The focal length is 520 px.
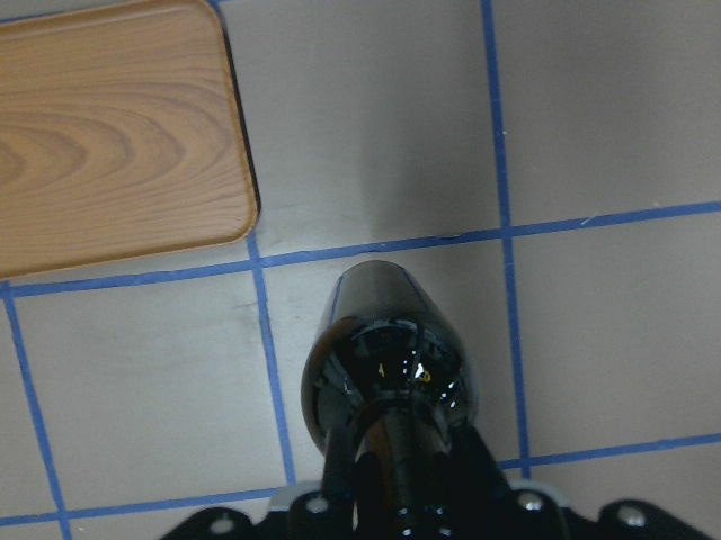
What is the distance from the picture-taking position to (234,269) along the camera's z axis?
0.500 meters

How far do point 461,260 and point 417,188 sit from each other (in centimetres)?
8.1

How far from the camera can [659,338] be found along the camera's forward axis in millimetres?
516

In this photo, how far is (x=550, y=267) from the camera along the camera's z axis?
1.651 ft

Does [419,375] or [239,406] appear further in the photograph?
[239,406]

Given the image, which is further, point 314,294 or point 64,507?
point 64,507

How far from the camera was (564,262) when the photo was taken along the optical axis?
503 mm

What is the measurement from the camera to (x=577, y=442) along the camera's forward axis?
21.01 inches

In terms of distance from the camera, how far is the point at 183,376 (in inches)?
20.34

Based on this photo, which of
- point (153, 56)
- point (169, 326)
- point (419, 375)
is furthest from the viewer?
point (169, 326)

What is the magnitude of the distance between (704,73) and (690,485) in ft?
1.357

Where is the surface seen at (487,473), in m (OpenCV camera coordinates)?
(0.030, 0.051, 0.129)

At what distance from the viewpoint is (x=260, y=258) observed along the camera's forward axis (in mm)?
498

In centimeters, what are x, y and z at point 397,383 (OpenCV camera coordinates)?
(1.1, 4.0, 18.4)

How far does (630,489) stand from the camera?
21.38 inches

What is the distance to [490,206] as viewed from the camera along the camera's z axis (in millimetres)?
493

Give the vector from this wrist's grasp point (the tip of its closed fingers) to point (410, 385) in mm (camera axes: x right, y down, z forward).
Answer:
(4, -17, 23)

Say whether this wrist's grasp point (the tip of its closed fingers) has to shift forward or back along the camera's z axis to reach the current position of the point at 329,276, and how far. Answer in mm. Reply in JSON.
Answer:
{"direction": "forward", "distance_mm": 341}

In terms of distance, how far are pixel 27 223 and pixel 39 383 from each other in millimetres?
159

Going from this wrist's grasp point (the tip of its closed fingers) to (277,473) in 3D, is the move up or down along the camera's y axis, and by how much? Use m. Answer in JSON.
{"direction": "down", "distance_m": 0.151}

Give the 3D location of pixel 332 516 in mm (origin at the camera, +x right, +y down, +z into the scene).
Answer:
(-7, 52, 110)

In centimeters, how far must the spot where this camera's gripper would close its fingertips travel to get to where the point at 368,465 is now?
2.2

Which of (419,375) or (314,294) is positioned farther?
(314,294)

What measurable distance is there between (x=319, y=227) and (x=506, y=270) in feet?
0.605

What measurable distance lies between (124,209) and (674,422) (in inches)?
22.95

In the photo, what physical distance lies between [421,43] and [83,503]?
0.568 meters

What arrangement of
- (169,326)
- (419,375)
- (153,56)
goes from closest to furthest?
(419,375) → (153,56) → (169,326)
